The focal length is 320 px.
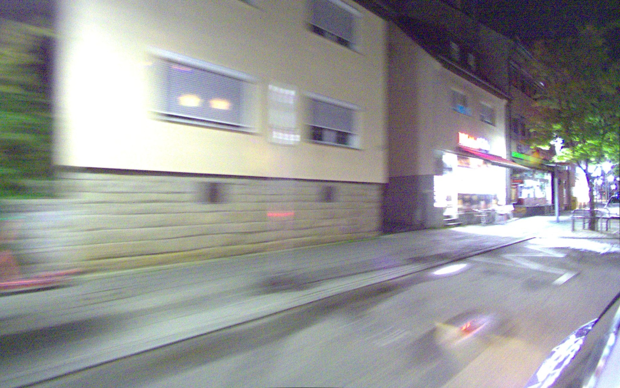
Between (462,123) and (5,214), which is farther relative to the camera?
(462,123)

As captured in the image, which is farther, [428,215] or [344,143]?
[428,215]

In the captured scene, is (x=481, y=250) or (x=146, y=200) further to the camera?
(x=481, y=250)

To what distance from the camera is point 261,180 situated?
7.78 meters

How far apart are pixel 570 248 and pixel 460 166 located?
965cm

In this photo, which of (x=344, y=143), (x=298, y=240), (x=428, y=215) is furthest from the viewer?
(x=428, y=215)

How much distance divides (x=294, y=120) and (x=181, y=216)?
12.2 ft

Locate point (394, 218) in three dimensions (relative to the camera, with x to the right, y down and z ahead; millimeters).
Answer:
(4078, 1252, 14781)

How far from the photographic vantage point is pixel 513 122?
20.3 meters

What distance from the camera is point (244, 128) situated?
769cm

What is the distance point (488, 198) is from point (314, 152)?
12.5 metres

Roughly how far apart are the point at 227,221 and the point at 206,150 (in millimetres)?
1567

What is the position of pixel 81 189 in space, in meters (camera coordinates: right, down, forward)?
(-3.83, -0.01, 5.48)

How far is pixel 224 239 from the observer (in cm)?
713

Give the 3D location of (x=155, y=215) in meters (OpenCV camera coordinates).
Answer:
(-2.90, 0.48, 6.20)

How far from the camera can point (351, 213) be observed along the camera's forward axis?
32.3ft

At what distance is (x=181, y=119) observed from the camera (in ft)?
21.9

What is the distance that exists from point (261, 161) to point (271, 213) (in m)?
1.26

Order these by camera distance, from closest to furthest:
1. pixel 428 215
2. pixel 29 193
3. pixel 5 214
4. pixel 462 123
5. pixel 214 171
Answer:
pixel 5 214 → pixel 29 193 → pixel 214 171 → pixel 428 215 → pixel 462 123

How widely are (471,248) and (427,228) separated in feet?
13.8

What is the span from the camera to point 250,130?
24.4ft

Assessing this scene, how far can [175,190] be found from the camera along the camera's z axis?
6.48m

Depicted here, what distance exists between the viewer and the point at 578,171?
103ft
